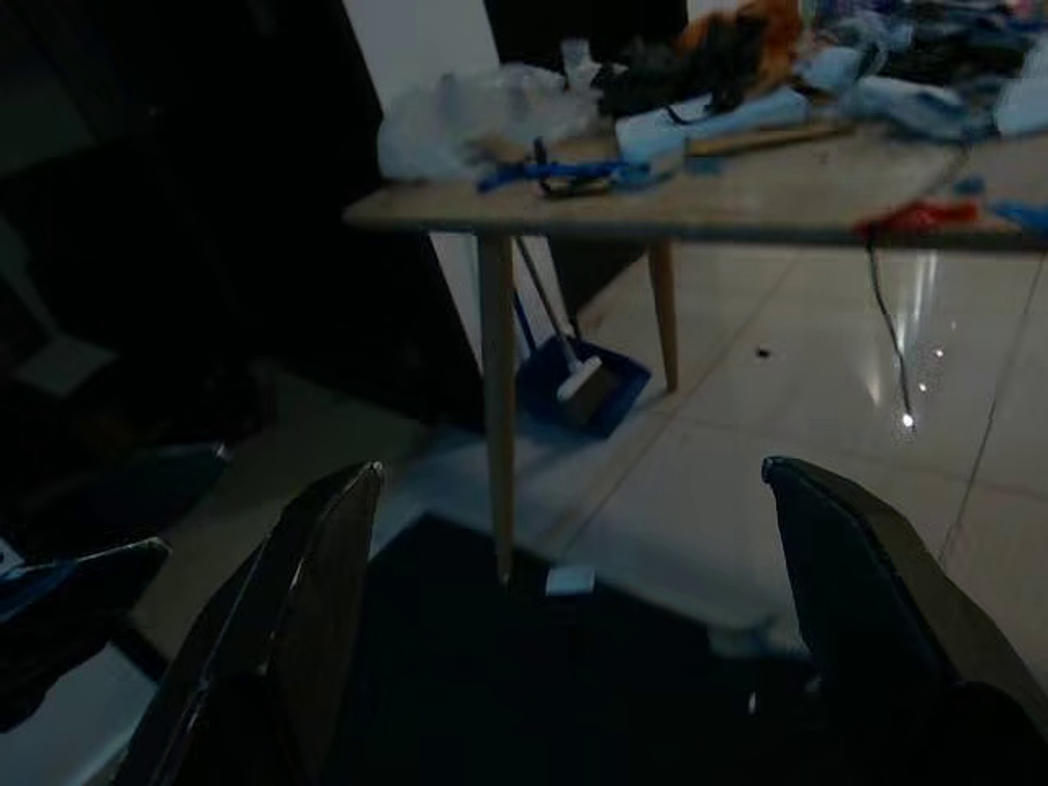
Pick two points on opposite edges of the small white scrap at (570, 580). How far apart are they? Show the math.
Physical span ≈ 8.7 cm
Opposite edges: (546, 580), (595, 580)
Span in the image = 595 − 546 = 49 px
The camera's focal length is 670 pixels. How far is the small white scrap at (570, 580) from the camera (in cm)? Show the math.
Depth = focal length × physical span / span in the image = 670 × 8.7 / 49 = 119.0 cm
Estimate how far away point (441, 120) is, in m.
0.832
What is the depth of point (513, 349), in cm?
97.8
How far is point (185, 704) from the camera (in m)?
0.070
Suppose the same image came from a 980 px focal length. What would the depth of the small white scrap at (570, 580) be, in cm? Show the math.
Depth = focal length × physical span / span in the image = 980 × 8.7 / 49 = 174.0 cm
